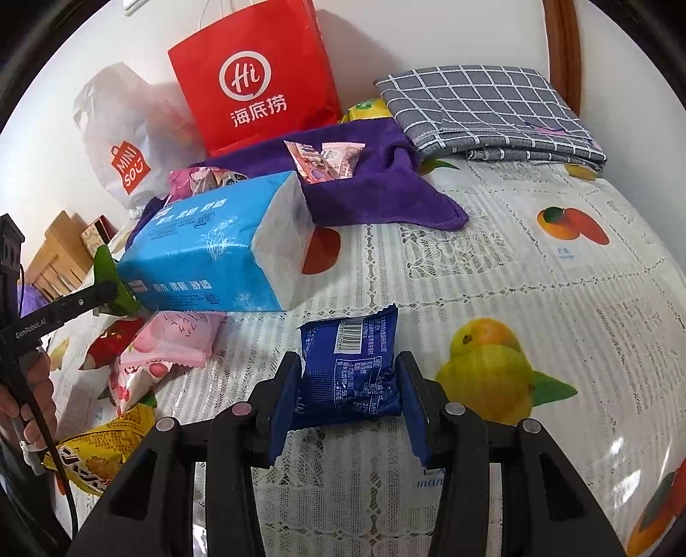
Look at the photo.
Suppose the blue snack packet @ (x=348, y=381) gets towed away from the blue tissue pack @ (x=230, y=248). Which side of the blue snack packet @ (x=348, y=381) is at the back, left or right?

Left

If the blue snack packet @ (x=348, y=381) were mistakenly moved to exactly where the blue tissue pack @ (x=230, y=248) is, would it shift to the left or right?

Left

